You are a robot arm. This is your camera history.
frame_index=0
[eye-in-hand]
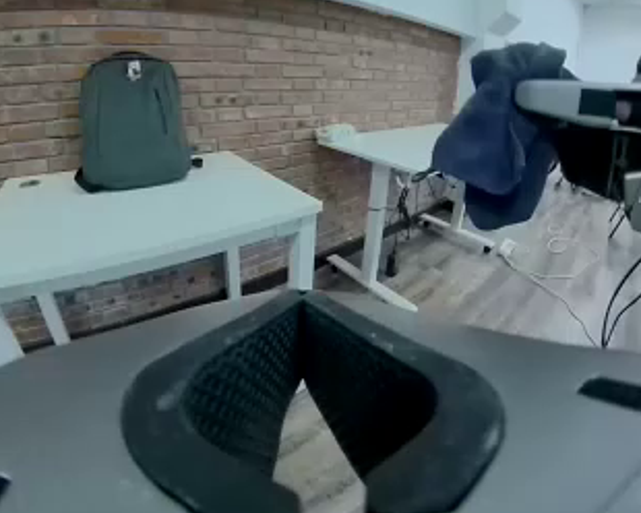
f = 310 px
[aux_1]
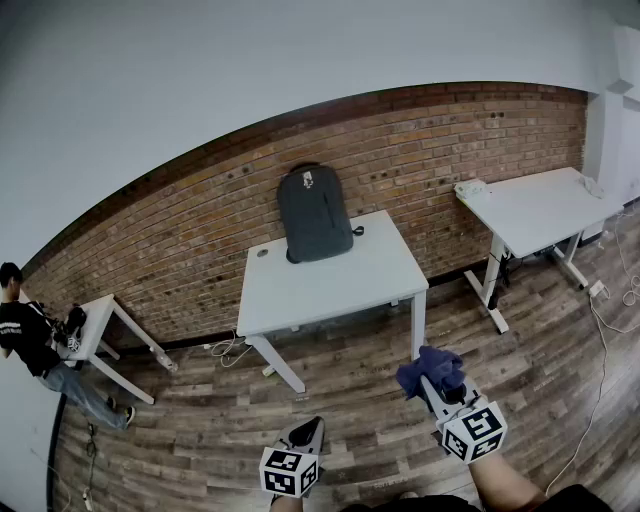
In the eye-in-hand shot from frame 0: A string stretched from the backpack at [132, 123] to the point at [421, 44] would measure 1.74 m.
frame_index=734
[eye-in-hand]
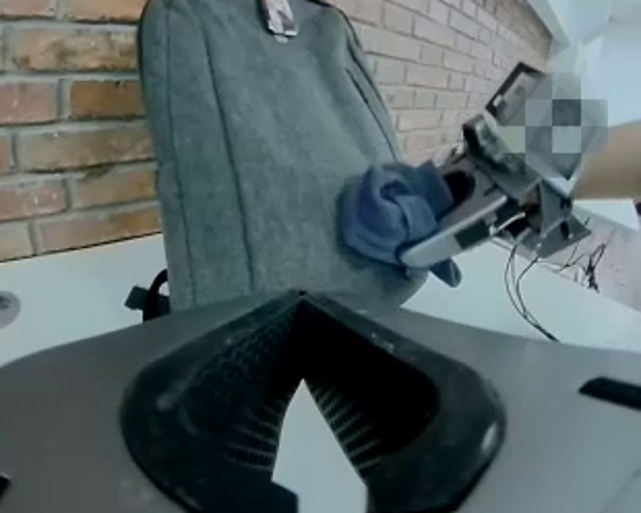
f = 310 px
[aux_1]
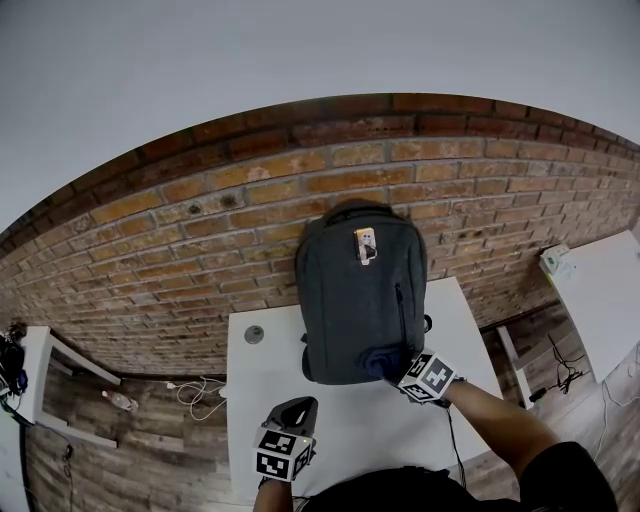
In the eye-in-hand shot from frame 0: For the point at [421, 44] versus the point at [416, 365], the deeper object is the point at [421, 44].
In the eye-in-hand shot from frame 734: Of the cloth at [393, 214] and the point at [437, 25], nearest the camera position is the cloth at [393, 214].
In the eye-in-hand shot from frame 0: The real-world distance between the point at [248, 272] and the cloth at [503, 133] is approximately 1.42 m.
